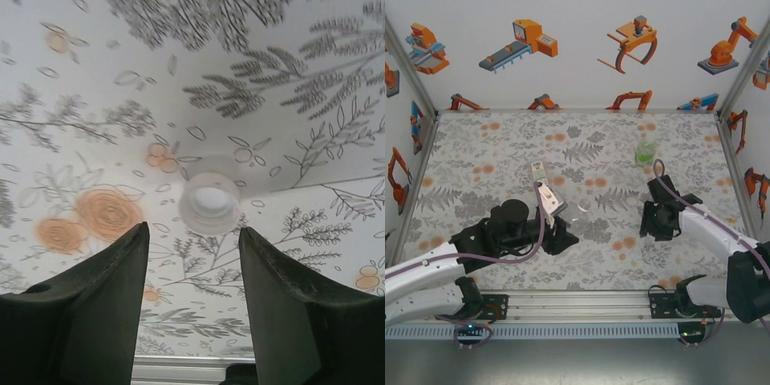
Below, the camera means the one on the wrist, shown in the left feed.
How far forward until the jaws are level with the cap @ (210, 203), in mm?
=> 22
